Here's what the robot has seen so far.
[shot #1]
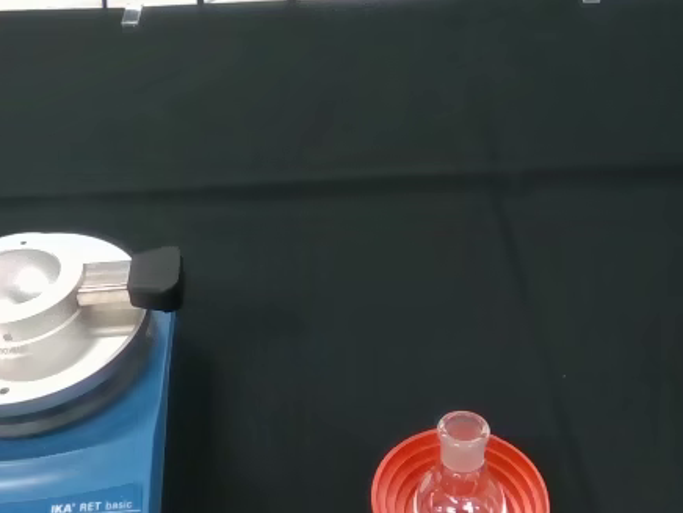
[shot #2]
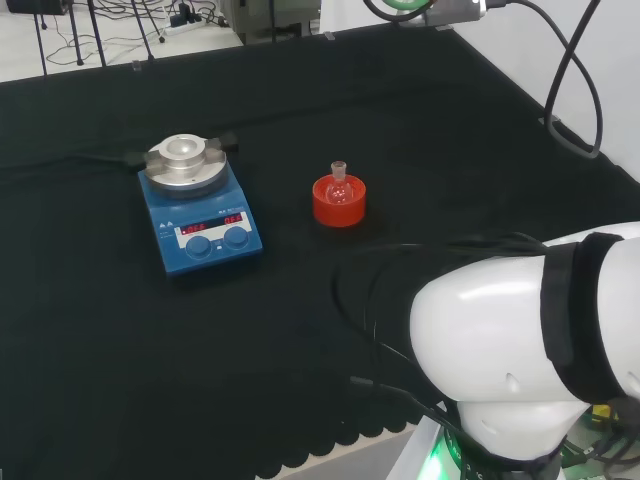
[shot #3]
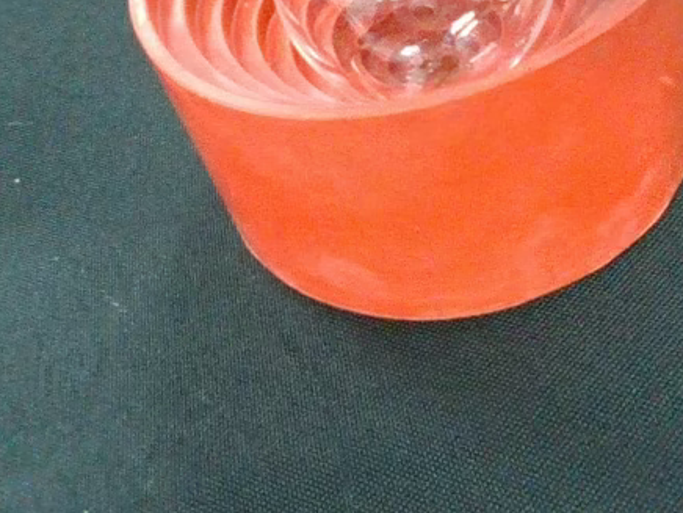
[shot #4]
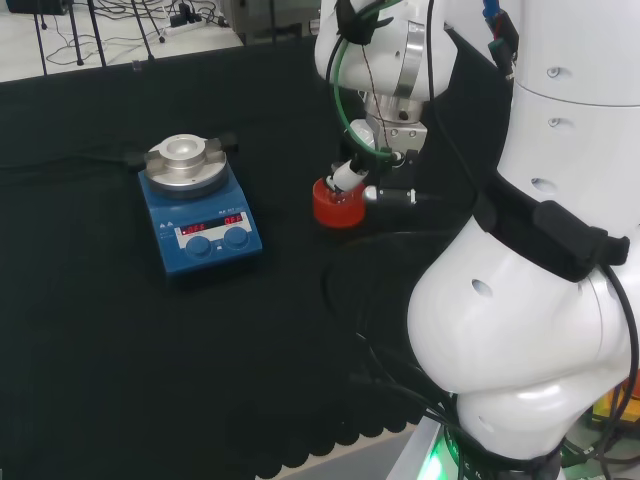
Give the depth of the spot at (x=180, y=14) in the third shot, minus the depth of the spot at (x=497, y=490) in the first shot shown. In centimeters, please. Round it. -36 centimeters
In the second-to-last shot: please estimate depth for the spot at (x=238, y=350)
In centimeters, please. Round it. 17 centimeters
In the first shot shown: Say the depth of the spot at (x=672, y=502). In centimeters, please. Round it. 57 centimeters
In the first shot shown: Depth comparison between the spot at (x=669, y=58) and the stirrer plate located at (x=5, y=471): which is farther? the spot at (x=669, y=58)
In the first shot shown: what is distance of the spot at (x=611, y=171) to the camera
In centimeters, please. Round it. 81 centimeters
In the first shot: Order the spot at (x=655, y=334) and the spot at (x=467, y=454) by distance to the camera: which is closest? the spot at (x=467, y=454)
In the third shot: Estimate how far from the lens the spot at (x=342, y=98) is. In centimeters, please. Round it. 16 centimeters
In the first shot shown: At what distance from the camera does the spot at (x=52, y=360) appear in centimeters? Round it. 54 centimeters
